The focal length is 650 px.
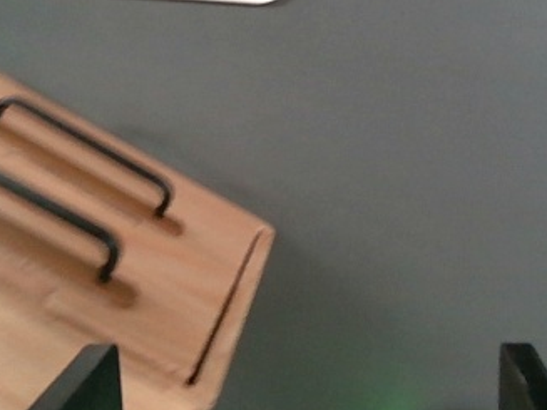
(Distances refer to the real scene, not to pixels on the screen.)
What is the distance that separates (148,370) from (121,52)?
1.236ft

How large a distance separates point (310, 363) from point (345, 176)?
22.2 centimetres

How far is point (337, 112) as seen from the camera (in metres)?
0.658

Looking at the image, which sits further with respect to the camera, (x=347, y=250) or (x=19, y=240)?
(x=347, y=250)

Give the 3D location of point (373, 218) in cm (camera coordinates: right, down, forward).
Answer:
(10.8, 1.4, 68.9)

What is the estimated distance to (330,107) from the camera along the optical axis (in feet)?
2.156

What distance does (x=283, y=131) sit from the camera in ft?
2.198

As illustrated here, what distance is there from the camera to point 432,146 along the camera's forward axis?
25.91 inches

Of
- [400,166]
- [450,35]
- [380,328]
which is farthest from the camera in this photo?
[380,328]

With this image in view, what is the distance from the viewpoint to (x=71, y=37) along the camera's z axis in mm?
663

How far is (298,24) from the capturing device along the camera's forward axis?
63.4 centimetres

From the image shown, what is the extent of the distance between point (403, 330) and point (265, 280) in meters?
0.164

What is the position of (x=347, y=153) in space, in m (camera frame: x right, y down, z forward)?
(0.078, -0.055, 0.670)

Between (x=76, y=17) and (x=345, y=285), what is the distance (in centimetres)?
39.7

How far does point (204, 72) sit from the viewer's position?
66.0cm

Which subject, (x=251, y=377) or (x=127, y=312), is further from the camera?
(x=251, y=377)

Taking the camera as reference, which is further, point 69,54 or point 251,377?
point 251,377

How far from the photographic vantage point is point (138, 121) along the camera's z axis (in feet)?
2.241

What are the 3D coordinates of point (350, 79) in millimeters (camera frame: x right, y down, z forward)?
(79, -128, 646)

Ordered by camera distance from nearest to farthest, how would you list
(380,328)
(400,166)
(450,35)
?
1. (450,35)
2. (400,166)
3. (380,328)

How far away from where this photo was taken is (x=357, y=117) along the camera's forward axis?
65.7 centimetres

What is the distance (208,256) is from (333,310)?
217 millimetres

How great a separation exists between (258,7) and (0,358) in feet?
1.308
